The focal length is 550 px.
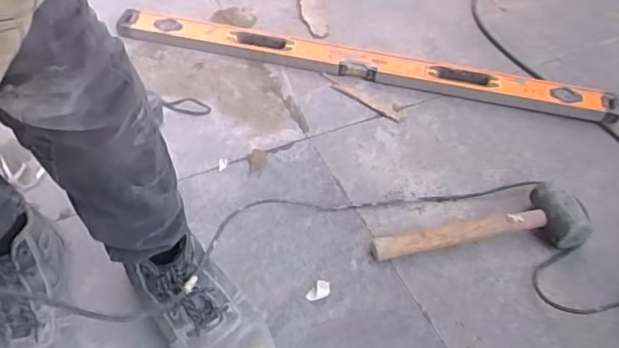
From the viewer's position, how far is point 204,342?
2.171 feet

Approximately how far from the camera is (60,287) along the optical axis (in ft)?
2.29

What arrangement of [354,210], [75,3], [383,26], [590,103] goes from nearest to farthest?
[75,3], [354,210], [590,103], [383,26]

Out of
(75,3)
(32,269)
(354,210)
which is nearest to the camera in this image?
(75,3)

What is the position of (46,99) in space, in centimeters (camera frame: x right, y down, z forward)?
(-19.0, -5.4, 39.3)

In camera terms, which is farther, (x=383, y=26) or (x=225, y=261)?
(x=383, y=26)

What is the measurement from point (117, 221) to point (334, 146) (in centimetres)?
48.3

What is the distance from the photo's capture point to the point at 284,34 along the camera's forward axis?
1172mm

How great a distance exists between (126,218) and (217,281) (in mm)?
179

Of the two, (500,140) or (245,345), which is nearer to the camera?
(245,345)

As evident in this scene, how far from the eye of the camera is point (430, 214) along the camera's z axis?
2.904 feet

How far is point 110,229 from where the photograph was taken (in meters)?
0.59

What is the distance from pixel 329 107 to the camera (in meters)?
1.06

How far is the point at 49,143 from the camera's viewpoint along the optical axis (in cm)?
47.6

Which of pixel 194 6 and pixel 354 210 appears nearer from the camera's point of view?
pixel 354 210

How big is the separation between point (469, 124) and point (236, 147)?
1.409ft

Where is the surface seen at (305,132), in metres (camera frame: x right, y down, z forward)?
(-0.007, -0.076, 1.003)

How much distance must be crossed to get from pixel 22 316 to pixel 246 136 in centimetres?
46.5

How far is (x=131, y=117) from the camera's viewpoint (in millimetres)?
471

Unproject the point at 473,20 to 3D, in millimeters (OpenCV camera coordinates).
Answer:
(378, -354, 1258)

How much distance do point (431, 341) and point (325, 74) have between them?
0.58m

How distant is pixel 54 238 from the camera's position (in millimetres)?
715

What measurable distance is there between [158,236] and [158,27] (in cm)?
67.3
